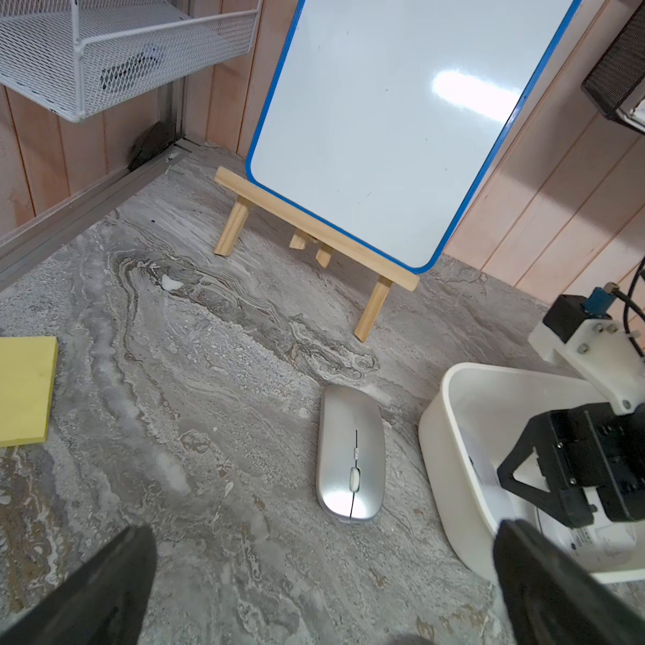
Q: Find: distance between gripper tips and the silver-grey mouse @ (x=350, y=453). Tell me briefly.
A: roughly 18.8 cm
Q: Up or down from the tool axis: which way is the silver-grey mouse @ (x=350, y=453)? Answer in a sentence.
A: Go down.
